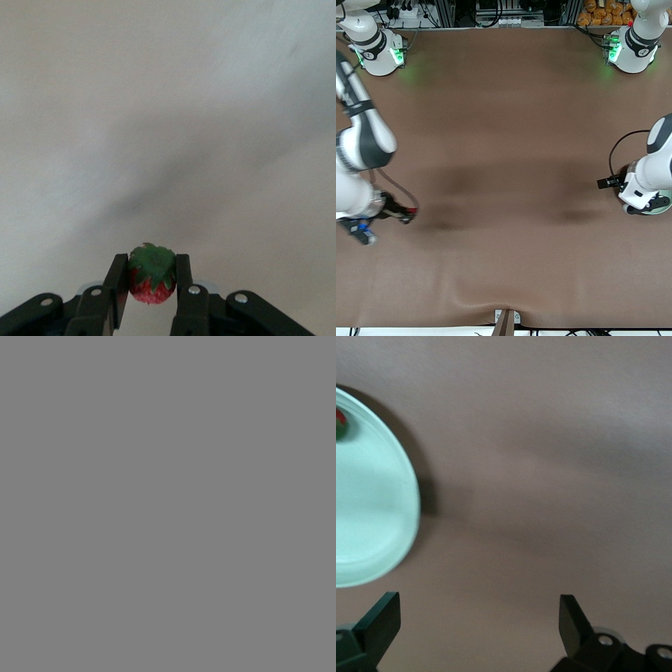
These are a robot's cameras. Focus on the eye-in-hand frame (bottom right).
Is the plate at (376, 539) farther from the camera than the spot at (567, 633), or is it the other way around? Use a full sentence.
Comparing how far the plate at (376, 539) and the spot at (567, 633) are from the camera, the farther is the plate at (376, 539).
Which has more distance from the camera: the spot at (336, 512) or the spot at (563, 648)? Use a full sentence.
In terms of distance to the camera, between the spot at (563, 648) and the spot at (336, 512) the larger belongs to the spot at (563, 648).
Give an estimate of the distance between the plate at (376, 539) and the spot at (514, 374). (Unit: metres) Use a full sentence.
The estimated distance from the spot at (514, 374) to the plate at (376, 539) is 0.208 m.
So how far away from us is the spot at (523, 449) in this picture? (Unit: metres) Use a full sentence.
The distance between the camera and the spot at (523, 449) comes out to 0.254 m.
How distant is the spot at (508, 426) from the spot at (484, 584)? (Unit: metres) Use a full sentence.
Going straight from the spot at (484, 584) to the spot at (508, 426) covers 0.174 m.
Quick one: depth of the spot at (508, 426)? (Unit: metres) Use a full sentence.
From the lens, the spot at (508, 426) is about 0.246 m away.
